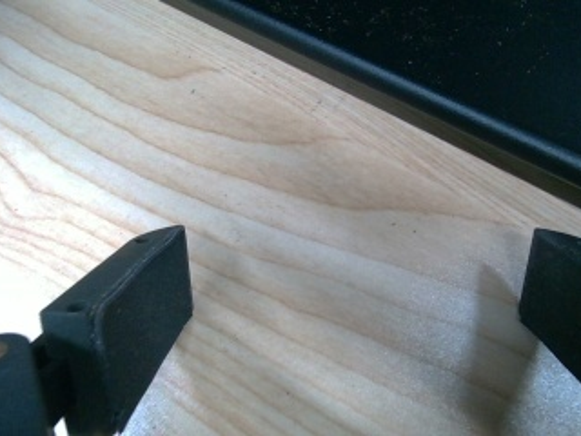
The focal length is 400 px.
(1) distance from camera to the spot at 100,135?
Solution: 15.3 cm
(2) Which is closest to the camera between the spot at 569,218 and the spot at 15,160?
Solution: The spot at 569,218
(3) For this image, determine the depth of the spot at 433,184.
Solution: 13.9 cm
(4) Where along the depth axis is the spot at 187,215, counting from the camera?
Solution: 13.9 cm
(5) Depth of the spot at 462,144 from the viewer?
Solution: 14.2 cm
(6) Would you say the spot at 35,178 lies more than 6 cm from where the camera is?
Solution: Yes
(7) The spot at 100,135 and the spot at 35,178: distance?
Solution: 2.7 cm
